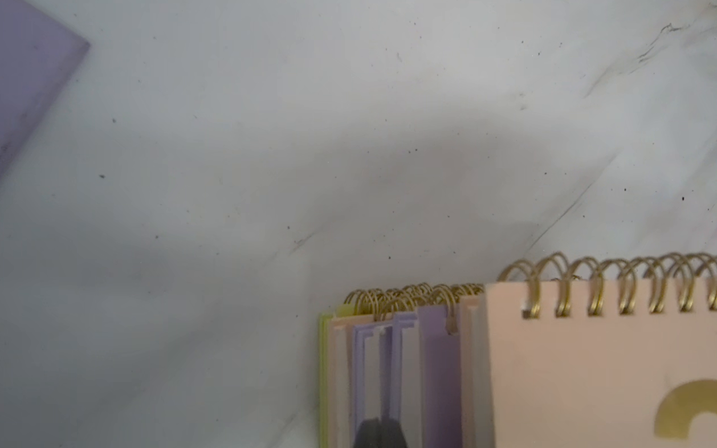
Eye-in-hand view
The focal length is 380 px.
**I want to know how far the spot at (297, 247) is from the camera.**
Approximately 5.7 in.

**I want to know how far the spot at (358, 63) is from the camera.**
Approximately 6.7 in.

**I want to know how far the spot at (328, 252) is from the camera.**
Approximately 6.0 in.

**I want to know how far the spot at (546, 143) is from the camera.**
Approximately 9.1 in.

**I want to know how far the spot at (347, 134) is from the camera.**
Approximately 6.4 in.

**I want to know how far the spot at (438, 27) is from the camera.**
Approximately 7.7 in.

